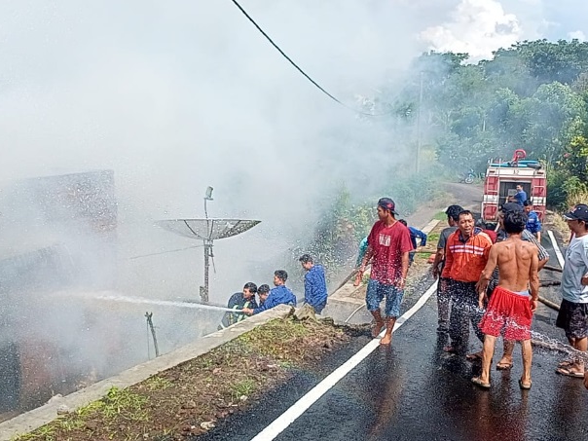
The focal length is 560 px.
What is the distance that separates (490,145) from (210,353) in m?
30.9

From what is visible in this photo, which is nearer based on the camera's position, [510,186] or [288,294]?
[288,294]

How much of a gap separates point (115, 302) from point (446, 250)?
5.28 meters

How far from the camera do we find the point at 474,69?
136 ft

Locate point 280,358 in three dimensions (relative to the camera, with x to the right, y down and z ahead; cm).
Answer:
(-13, 137, 551)

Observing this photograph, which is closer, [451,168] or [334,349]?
[334,349]

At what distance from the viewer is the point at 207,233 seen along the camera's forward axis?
9021 millimetres

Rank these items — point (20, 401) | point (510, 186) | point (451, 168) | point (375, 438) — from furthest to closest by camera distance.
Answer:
1. point (451, 168)
2. point (510, 186)
3. point (20, 401)
4. point (375, 438)

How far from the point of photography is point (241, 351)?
220 inches

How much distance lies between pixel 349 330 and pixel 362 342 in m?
0.37

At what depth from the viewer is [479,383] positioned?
16.4ft

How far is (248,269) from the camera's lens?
52.1ft

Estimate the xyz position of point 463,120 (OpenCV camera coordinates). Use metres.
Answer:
(10.57, -6.24, 34.24)

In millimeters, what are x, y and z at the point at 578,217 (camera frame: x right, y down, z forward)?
(2858, -29, 5489)

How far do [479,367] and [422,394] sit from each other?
95cm

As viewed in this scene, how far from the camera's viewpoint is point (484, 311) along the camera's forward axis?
5501mm

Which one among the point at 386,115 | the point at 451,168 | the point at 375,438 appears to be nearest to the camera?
the point at 375,438

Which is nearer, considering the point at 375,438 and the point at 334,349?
the point at 375,438

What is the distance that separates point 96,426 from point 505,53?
65091 mm

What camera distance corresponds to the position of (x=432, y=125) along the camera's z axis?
3197 cm

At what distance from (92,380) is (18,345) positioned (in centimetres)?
165

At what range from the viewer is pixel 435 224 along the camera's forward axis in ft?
60.1

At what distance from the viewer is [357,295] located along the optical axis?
9511mm
